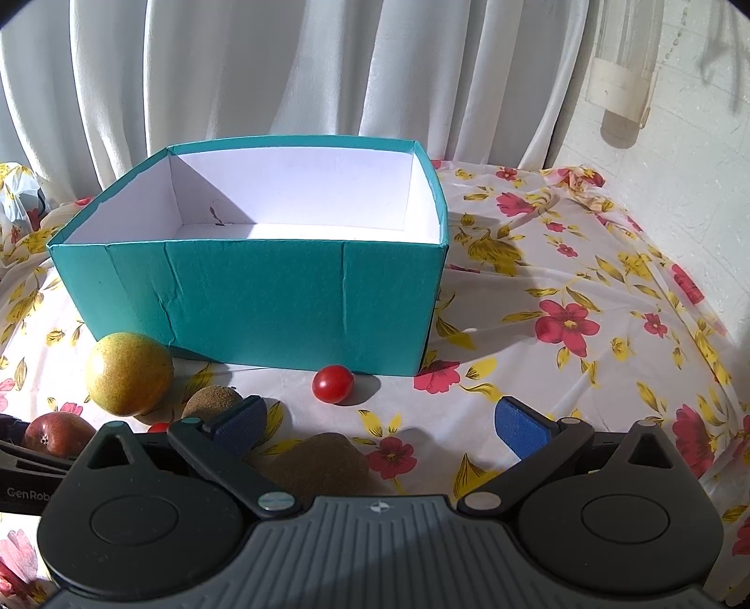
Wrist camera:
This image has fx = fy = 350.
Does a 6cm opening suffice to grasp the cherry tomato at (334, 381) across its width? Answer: yep
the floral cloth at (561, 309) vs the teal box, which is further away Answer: the floral cloth
